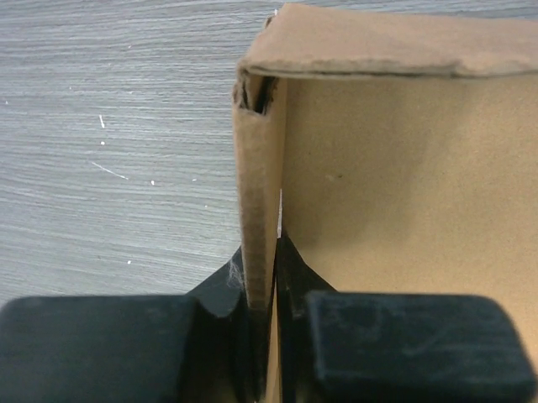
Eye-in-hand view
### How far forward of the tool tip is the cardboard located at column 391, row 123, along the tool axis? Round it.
7 centimeters.

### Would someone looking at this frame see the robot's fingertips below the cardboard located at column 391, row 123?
Yes.

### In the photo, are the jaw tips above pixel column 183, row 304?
Yes.

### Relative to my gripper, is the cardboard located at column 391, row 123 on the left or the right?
Right.

